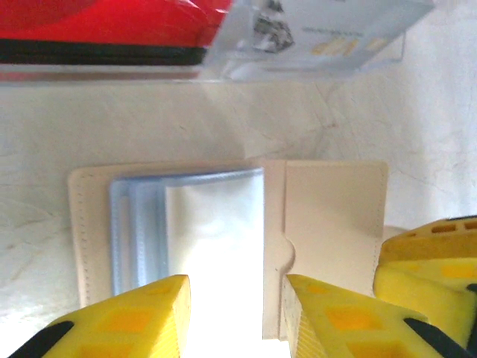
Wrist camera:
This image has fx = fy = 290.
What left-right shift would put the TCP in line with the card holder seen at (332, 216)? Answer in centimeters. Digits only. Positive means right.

5.6

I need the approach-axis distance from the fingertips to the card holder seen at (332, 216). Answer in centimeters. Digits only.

7.4

